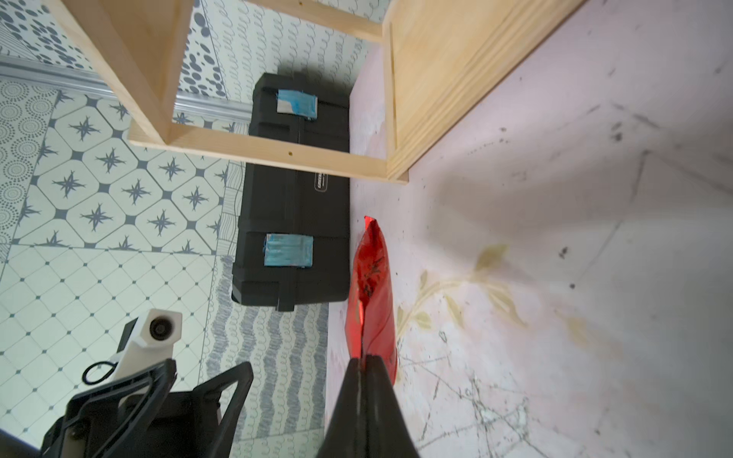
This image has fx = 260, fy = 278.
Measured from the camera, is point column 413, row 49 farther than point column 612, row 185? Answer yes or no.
yes
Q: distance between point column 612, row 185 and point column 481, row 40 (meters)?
0.098 metres
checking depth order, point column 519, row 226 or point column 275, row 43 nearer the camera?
point column 519, row 226
